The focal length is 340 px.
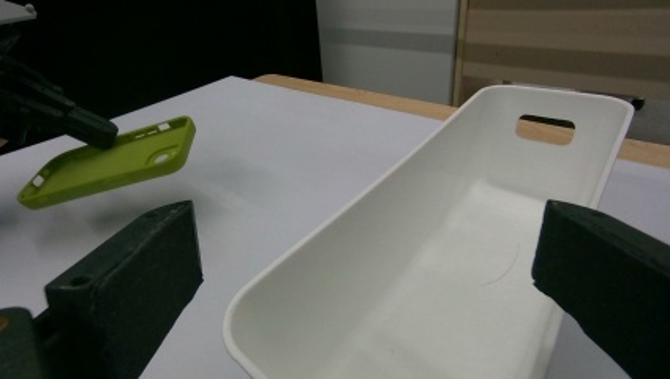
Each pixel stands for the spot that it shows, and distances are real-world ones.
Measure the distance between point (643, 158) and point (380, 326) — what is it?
0.347 meters

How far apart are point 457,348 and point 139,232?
18.7 centimetres

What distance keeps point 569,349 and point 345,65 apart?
177.7cm

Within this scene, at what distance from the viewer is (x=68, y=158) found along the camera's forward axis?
1.109 feet

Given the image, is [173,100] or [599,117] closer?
[599,117]

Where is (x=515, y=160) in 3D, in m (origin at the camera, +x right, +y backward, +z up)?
(0.157, -0.294, 0.026)

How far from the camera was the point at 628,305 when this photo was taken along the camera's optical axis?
0.068m

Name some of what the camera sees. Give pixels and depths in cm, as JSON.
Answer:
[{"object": "case", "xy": [111, 161], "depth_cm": 31.5}]

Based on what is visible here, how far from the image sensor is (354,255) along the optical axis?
0.184m

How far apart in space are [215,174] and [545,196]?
337 mm

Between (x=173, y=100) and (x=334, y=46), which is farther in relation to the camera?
(x=334, y=46)

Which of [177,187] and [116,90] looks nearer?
[177,187]

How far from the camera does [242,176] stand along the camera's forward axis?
1.273ft

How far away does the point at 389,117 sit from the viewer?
0.478 m

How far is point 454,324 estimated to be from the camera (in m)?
0.209

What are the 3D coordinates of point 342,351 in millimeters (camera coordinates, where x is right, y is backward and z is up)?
(5, -199, -94)

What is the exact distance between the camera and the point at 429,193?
0.241 m

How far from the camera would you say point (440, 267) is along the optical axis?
24.7 cm
